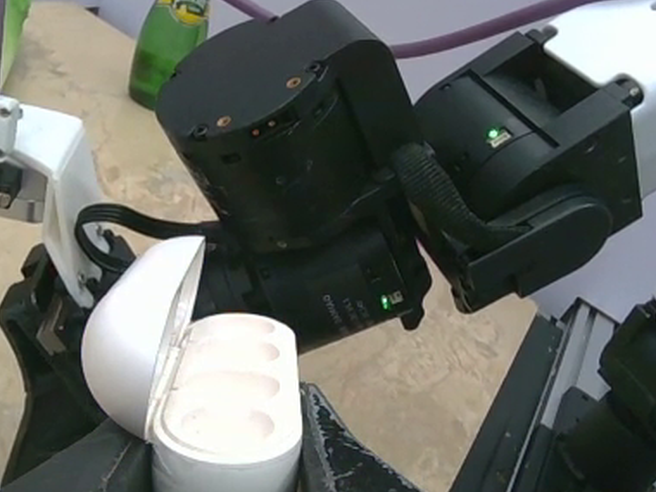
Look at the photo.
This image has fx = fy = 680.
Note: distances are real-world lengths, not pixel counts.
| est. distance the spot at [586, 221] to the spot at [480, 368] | 37 cm. |
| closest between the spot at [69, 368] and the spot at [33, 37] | The spot at [69, 368]. |
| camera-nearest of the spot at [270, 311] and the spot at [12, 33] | The spot at [270, 311]. |
